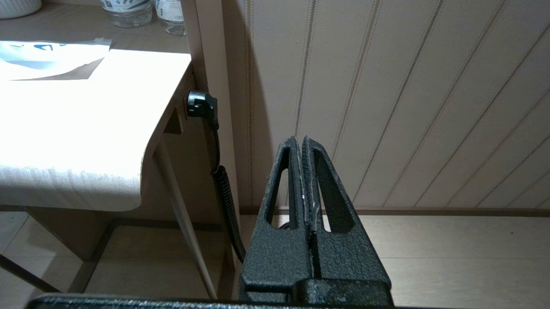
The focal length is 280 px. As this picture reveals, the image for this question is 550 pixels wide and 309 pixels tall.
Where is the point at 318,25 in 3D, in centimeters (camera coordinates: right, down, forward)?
(8.5, -26.1, 56.0)

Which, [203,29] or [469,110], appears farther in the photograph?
[469,110]

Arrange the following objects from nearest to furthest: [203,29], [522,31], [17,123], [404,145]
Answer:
[17,123], [203,29], [522,31], [404,145]

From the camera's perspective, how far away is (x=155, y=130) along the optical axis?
277mm

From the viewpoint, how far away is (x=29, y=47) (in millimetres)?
330

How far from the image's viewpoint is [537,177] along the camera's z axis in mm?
891

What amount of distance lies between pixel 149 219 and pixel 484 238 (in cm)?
127.1

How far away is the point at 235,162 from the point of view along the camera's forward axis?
0.893 metres

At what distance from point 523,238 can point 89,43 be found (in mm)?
1404

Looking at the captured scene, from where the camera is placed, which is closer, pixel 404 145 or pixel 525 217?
pixel 404 145

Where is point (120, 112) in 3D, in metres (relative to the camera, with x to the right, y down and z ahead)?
(-0.165, -0.045, 0.290)

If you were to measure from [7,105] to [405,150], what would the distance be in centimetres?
85.4

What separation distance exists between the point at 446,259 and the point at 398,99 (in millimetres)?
634

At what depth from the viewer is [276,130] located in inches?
30.79

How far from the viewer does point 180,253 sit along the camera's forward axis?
1011 mm

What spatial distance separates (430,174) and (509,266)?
0.436 meters

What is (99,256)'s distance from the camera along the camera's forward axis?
3.288 feet

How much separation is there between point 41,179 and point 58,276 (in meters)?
0.980

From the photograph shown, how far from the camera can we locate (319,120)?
0.749 m

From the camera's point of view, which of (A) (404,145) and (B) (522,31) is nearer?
(B) (522,31)

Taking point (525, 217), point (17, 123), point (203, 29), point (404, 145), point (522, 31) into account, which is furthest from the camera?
point (525, 217)

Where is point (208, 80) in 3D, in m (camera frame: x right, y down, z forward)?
(-0.099, -0.108, 0.398)

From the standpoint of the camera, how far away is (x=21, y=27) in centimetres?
41.3
